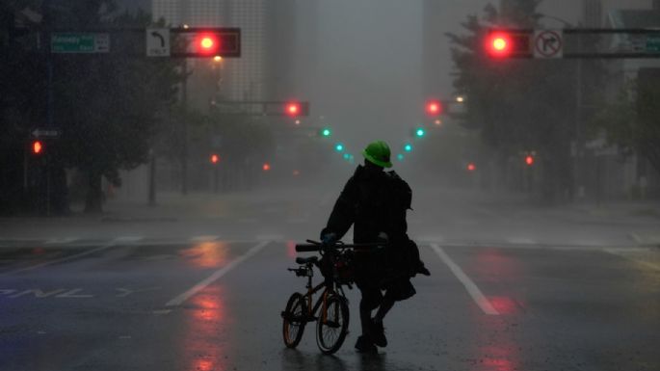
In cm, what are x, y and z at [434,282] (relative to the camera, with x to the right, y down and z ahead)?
(162, 152, 1775)

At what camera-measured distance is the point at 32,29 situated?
3550 cm

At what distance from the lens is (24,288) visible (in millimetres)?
16656

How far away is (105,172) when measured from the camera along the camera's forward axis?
1957 inches

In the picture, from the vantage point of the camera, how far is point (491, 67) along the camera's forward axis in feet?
228

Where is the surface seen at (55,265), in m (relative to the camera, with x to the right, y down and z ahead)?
(-5.24, 1.53, 21.70)

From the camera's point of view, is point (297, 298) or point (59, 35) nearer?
point (297, 298)

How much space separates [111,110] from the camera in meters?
45.6

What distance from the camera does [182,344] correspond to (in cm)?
1088

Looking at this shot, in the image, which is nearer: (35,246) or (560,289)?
(560,289)

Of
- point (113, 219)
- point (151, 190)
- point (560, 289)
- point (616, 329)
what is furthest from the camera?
point (151, 190)

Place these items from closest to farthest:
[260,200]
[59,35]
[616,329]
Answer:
[616,329] → [59,35] → [260,200]

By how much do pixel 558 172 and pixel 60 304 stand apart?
5814 cm

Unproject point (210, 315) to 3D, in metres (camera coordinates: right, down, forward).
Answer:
(-1.40, 1.52, 13.28)

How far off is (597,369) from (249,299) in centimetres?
645

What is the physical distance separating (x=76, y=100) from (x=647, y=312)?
33857 millimetres

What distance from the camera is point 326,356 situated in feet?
33.2

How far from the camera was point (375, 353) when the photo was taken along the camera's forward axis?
406 inches

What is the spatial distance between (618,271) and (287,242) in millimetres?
10784

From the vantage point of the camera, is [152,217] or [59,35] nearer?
[59,35]

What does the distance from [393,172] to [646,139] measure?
4284cm

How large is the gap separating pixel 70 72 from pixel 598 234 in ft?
70.0

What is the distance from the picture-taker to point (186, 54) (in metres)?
32.8
